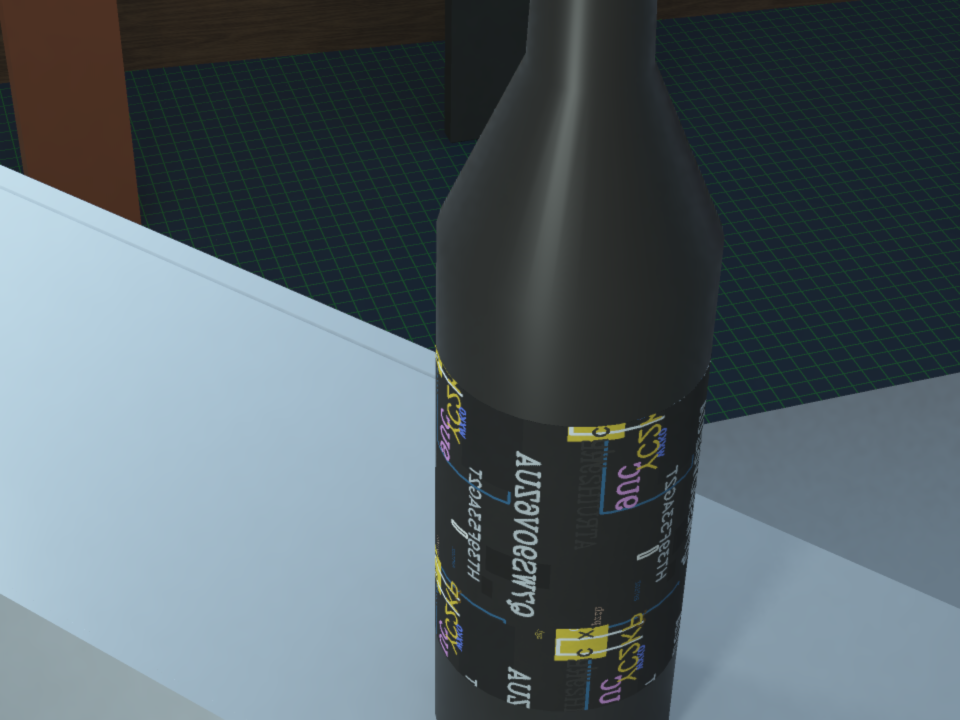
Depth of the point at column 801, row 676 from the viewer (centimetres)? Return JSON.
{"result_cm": 63.4}
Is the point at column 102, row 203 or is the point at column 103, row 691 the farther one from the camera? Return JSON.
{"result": "point at column 102, row 203"}
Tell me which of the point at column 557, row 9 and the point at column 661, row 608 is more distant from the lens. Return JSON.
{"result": "point at column 661, row 608"}
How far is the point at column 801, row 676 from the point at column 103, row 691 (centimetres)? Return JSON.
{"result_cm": 23.4}
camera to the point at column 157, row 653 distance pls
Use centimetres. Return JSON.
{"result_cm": 63.7}
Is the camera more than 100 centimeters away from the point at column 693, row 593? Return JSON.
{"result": false}
